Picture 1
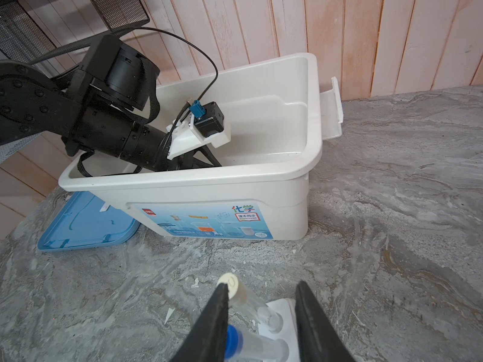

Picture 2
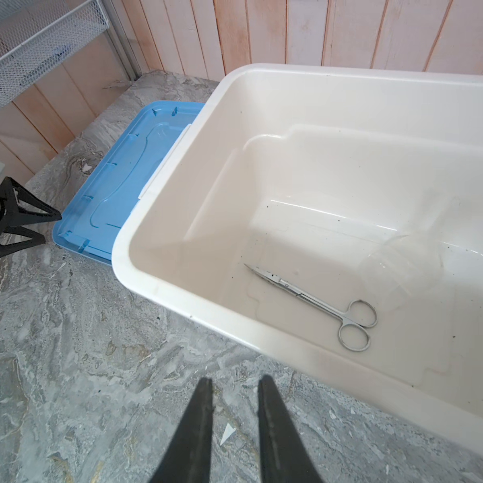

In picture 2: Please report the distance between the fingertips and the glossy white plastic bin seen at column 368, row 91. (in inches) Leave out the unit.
10.1
